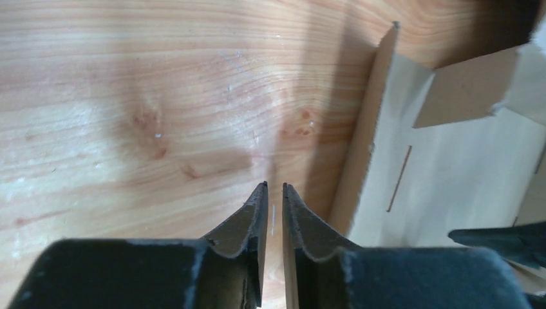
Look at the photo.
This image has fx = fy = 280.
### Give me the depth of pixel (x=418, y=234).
27.2 centimetres

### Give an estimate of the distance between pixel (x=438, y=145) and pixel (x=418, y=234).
9.0 centimetres

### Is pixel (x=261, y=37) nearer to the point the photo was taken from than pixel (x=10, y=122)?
No

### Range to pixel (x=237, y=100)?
15.4 centimetres

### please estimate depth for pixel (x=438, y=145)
24.9 centimetres

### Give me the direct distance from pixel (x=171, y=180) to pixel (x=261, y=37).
9.1 centimetres

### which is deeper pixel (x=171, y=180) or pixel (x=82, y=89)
Pixel (x=171, y=180)

